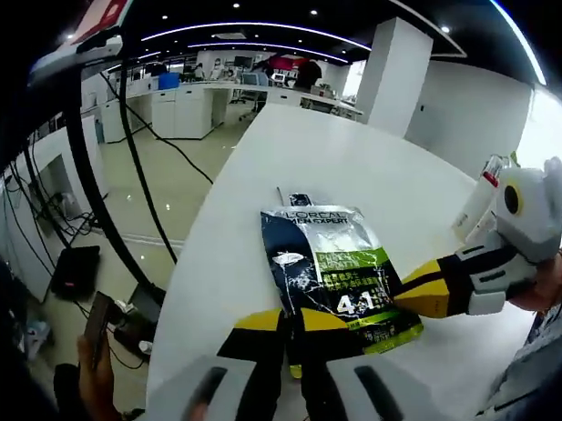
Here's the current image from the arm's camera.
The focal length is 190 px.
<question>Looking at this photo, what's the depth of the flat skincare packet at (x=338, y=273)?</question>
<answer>13.4 centimetres</answer>
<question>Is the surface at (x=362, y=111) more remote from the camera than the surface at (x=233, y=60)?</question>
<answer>no</answer>
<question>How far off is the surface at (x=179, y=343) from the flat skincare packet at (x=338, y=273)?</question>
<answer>12.0 centimetres</answer>
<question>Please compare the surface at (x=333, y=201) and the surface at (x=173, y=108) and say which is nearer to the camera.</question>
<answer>the surface at (x=333, y=201)</answer>
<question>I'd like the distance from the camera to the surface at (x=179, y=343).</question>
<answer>8.3 centimetres</answer>
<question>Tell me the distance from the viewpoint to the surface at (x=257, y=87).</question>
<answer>207.3 centimetres</answer>
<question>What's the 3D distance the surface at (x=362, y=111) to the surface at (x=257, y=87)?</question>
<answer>151.7 centimetres</answer>
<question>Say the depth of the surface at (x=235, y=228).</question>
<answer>16.4 centimetres</answer>
